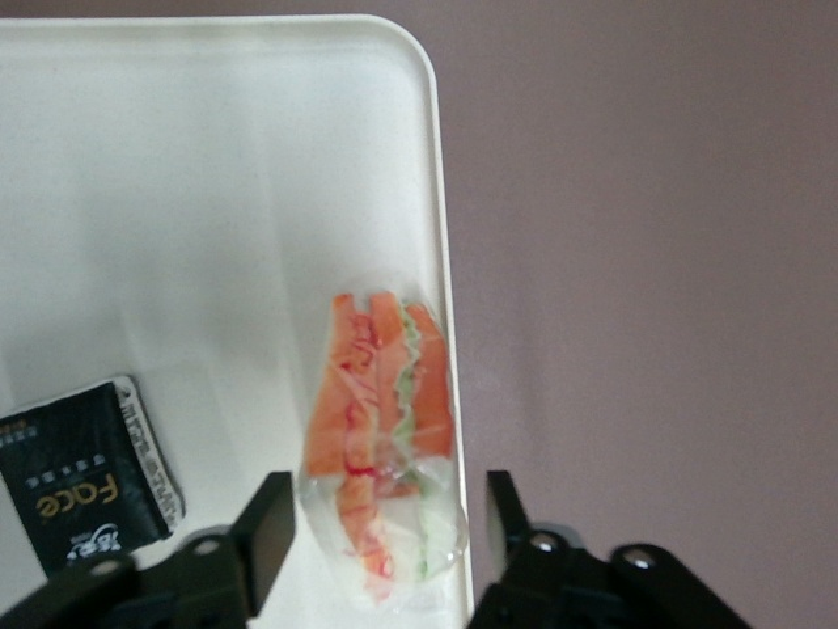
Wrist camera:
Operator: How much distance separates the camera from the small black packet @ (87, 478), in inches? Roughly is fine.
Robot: 8
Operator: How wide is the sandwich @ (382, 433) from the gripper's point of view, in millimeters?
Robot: 53
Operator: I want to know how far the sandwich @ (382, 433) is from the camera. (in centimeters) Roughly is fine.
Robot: 17
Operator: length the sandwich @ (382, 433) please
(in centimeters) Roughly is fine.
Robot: 12
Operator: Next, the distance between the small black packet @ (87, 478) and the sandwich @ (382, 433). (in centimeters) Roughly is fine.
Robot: 13
